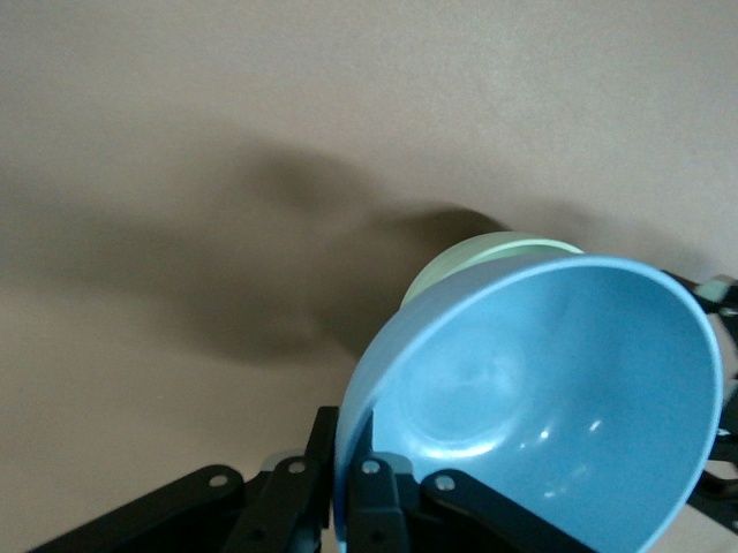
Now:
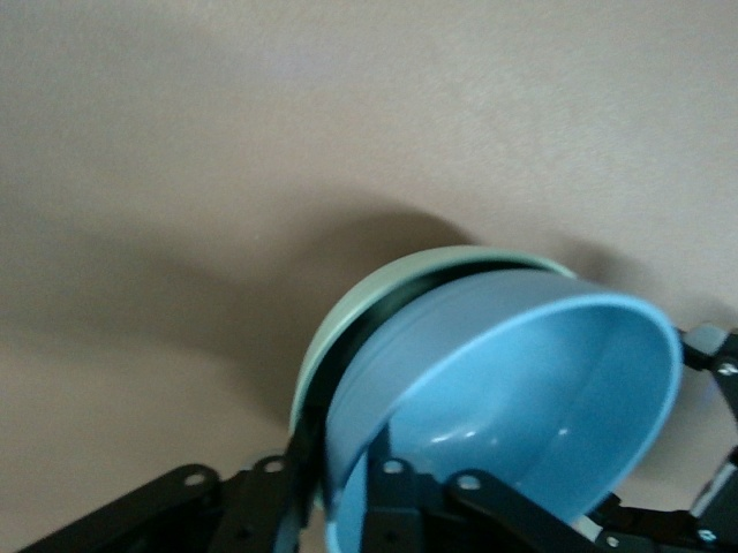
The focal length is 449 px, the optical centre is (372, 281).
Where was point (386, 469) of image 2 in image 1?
on the gripper
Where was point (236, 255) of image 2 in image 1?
[339, 241]
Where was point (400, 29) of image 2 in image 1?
[456, 72]
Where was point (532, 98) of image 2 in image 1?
[545, 112]
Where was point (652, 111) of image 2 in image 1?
[627, 113]
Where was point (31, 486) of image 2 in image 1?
[185, 427]
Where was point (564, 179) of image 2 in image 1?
[567, 166]
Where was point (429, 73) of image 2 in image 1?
[475, 100]
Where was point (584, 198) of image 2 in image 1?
[581, 179]
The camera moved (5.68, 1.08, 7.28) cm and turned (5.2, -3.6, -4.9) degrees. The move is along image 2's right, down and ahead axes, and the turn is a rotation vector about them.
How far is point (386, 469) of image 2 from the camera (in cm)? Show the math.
In image 1: it moves with the camera, so can't triangulate
Depth by eye ≈ 11.8 cm
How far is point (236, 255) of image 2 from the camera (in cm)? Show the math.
In image 1: (339, 241)
Lens distortion: small
With the camera's turn undone = (339, 241) rotated by (-5.2, 3.6, 4.9) degrees = (369, 280)
Parallax in x = 369 − 236 = 133 px
Pixels from centre = 369 − 372 = -3 px
Depth = (focal length × move right − pixels from centre × move ahead) / parallax = (449 × 5.68 − (-3) × 7.28) / 133 = (2550.32 − (-21.84)) / 133 = 2572.16 / 133 = 19.3 cm
